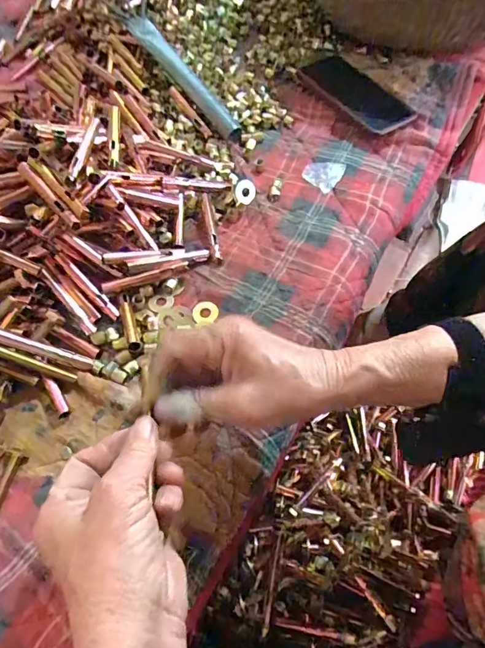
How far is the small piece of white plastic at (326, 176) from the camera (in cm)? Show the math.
Opposite edges: (301, 173), (344, 173)
True size across the view ≈ 4.9 cm
Apparent size = 344 - 301 = 43 px
Focal length ≈ 430 px
Distance = focal length · true size / apparent size = 430 · 4.9 / 43 = 49.0 cm
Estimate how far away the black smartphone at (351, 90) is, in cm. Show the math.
Opposite edges: (310, 62), (401, 127)
True size across the view ≈ 14.6 cm
Apparent size = √((401 - 310)² + (127 - 62)²) = 112 px
Distance = focal length · true size / apparent size = 430 · 14.6 / 112 = 56.1 cm
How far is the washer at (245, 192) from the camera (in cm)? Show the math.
Opposite edges: (245, 179), (245, 205)
True size across the view ≈ 3.0 cm
Apparent size = 205 - 179 = 26 px
Distance = focal length · true size / apparent size = 430 · 3.0 / 26 = 49.6 cm
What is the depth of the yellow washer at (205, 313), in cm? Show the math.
Opposite edges: (191, 313), (219, 313)
True size across the view ≈ 2.6 cm
Apparent size = 219 - 191 = 28 px
Distance = focal length · true size / apparent size = 430 · 2.6 / 28 = 39.9 cm
